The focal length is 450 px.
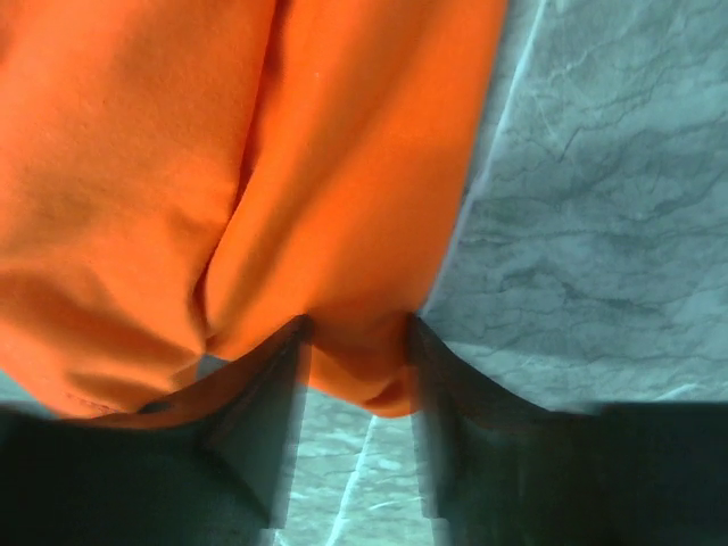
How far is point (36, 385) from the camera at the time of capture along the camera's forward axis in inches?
5.36

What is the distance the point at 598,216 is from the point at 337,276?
7.3 centimetres

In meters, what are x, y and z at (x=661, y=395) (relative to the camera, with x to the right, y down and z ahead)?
(0.091, 0.039, 0.140)

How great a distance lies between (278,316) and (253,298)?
0.034 feet

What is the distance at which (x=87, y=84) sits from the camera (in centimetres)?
9.3

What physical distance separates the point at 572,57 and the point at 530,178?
2.9 centimetres

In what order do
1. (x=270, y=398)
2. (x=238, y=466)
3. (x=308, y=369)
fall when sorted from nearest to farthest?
(x=238, y=466)
(x=270, y=398)
(x=308, y=369)

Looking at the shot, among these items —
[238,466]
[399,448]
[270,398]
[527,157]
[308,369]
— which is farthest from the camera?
[399,448]

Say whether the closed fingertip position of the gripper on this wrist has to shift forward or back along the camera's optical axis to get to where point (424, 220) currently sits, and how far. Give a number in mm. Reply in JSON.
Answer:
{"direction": "back", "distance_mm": 26}

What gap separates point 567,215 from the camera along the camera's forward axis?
4.70 inches

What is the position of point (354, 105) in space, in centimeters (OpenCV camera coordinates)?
(-0.4, -3.8, 10.3)

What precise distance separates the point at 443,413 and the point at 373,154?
6.6 cm

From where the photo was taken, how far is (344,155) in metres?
0.112

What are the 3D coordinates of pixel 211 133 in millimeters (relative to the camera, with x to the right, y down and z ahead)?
(-38, -32, 105)

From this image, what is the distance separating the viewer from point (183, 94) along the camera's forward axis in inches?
3.86

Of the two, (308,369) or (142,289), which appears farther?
(308,369)

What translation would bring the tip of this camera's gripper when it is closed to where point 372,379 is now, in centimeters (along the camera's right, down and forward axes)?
(0.5, 1.8, 0.3)

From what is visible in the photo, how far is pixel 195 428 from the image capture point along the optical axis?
59 millimetres

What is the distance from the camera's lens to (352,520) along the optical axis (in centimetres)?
22.5

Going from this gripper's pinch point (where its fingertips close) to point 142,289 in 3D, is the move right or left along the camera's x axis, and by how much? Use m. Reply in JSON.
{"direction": "left", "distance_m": 0.060}

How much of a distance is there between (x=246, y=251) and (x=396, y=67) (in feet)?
0.201

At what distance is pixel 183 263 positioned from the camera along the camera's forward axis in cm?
12.4

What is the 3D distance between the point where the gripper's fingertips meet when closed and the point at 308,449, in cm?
8.7

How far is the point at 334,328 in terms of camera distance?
143 millimetres

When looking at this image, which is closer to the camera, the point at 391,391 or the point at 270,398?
the point at 270,398

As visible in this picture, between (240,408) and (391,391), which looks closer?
(240,408)

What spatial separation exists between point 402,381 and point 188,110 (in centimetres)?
10.7
